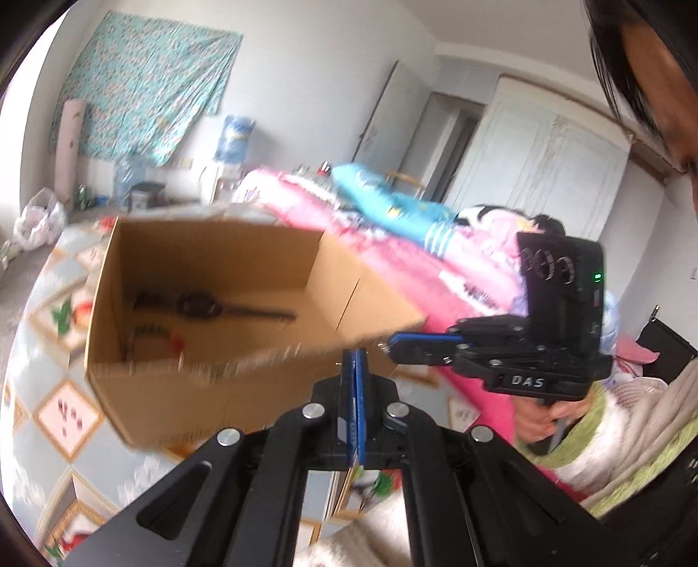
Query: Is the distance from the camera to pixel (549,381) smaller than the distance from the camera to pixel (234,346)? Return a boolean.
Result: True
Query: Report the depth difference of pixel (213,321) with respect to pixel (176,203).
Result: -1357 millimetres.
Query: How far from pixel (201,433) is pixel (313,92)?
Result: 2483 millimetres.
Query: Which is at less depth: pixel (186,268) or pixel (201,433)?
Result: Pixel (201,433).
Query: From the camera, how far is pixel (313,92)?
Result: 1823 millimetres.
